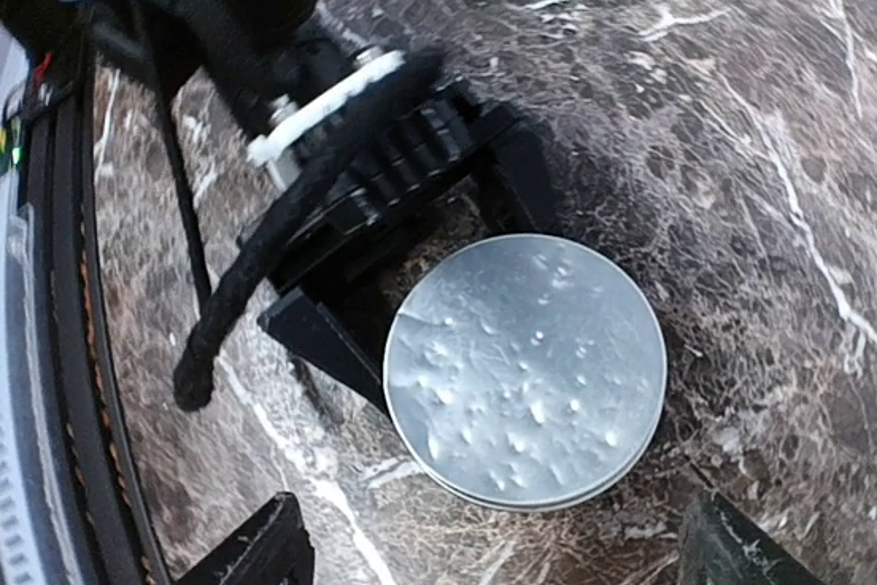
The round silver disc near (528, 358) lies ahead of the gripper tips, along the gripper axis, by 6.2 cm.
Compared with the fingertips, the round silver disc near (528, 358) sits off to the side by 0.9 cm to the right.
